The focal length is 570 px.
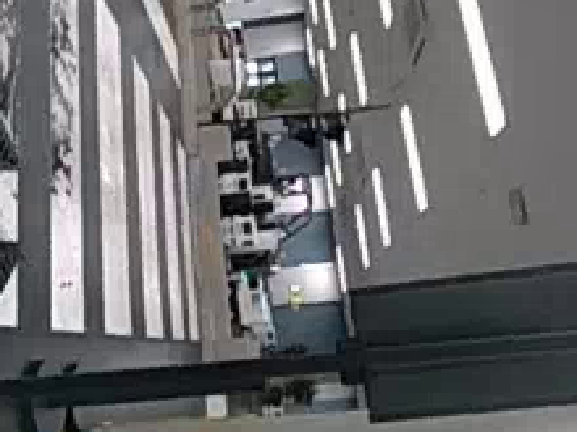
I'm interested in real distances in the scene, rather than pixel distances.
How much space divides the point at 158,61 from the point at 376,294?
4.492 metres

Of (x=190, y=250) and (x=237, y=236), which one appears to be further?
(x=237, y=236)

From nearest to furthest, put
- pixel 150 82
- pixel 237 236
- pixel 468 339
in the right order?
pixel 468 339
pixel 150 82
pixel 237 236

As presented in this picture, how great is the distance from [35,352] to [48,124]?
40.89 inches

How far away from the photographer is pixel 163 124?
17.648 ft

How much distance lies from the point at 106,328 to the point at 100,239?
1.640 ft

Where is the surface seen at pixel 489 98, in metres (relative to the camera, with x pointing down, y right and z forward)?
(-0.886, 1.467, 4.508)

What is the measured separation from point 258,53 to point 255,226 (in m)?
2.599

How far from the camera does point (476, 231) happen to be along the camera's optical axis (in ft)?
16.768

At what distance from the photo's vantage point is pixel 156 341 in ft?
13.838

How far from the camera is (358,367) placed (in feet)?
4.605

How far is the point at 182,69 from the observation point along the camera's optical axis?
6.767 m

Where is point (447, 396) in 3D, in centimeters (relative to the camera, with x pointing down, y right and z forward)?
(45.1, 38.5, 150.6)

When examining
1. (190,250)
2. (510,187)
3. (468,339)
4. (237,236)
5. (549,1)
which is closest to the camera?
(468,339)

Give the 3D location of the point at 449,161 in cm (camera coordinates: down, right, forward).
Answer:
(-51.7, 146.4, 558.4)

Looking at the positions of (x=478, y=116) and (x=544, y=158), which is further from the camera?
(x=478, y=116)

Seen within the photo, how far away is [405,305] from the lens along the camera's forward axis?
1537 millimetres

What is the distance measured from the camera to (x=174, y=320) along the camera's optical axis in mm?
4954

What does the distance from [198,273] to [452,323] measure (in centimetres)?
553.2

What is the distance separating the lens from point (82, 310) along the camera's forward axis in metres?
2.727

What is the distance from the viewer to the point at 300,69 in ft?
27.514

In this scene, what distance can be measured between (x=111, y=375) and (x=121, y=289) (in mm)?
2117

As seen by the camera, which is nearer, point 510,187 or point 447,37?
point 510,187
